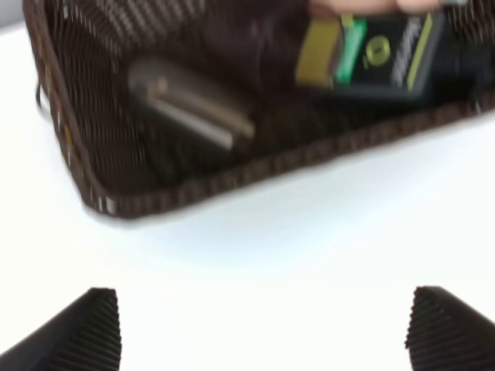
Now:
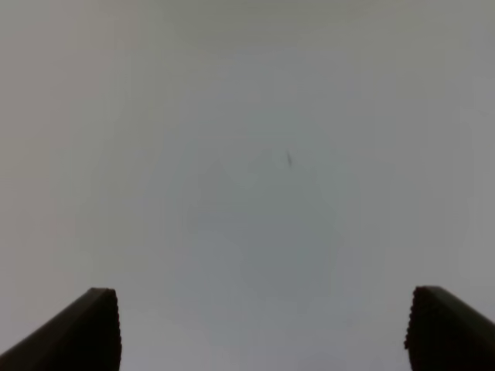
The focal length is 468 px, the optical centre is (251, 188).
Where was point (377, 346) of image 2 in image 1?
out of view
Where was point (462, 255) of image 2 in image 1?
out of view
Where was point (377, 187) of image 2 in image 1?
out of view
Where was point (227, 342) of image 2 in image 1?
out of view
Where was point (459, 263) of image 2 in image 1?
out of view
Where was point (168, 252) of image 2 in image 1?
out of view
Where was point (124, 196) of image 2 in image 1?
out of view
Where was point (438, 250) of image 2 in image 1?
out of view
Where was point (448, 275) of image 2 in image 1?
out of view
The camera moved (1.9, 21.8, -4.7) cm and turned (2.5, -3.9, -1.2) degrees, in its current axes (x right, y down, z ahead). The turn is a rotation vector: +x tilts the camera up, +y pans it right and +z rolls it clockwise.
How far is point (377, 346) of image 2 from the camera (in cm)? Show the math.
Match in image 1: out of view, so can't triangulate
Depth ~ 37.5 cm
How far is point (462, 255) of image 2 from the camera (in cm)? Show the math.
Match in image 1: out of view, so can't triangulate
Depth ~ 38.0 cm
